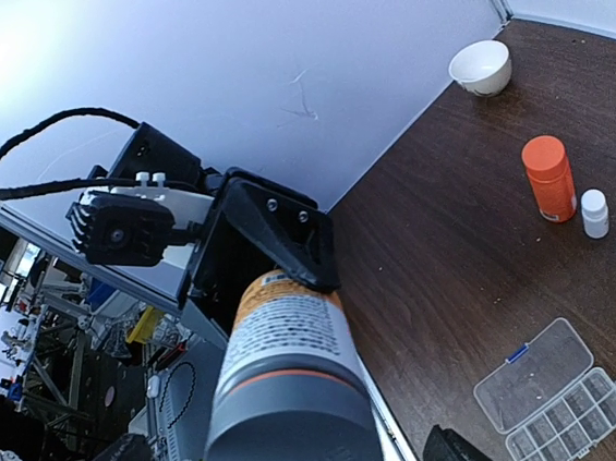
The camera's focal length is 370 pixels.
Question: Pushing it away from the image centre, which direction does the small white bottle seen at (595,211) go: right or left?
Answer: Right.

Question: Suppose the orange-capped bottle seen at (544,157) stays put and the gripper edges right from the camera's view. Does the gap between them shrink?
Answer: Yes.

Question: Should the gripper head left in the camera's view if it wants to get sideways closer to the small white bottle seen at (595,211)?
Answer: No.

